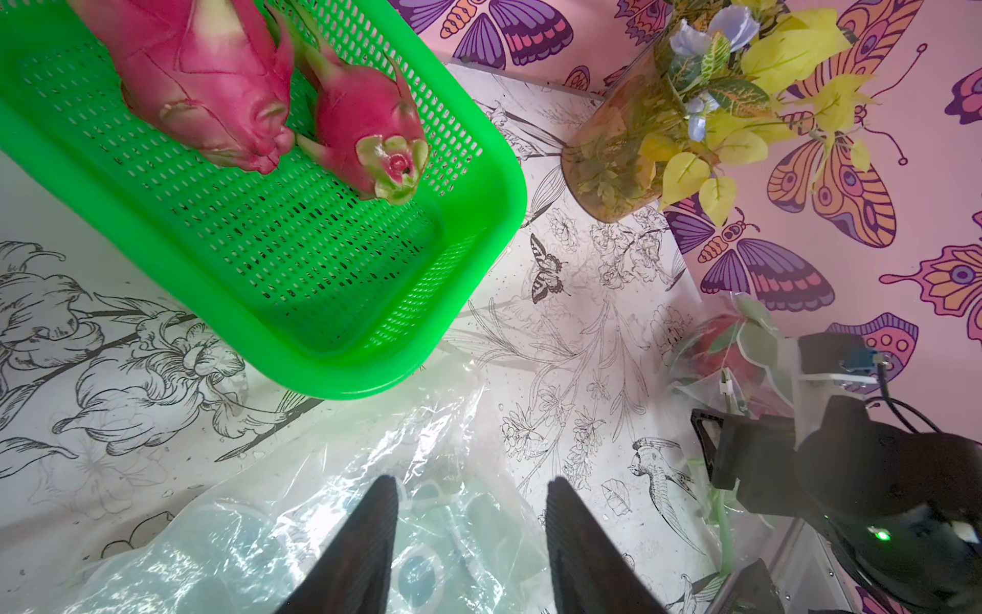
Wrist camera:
Q: lateral offset of the green basket at <329, 382> from the end effector's fingertips. Answer in a sentence.
The side-to-side move that centers the gripper on the green basket at <329, 382> is 78 mm to the left.
Teleop check — nudging the hand 100 mm forward, would it still be short of the green basket at <329, 382>? Write 1 for yes and 0 for no.
0
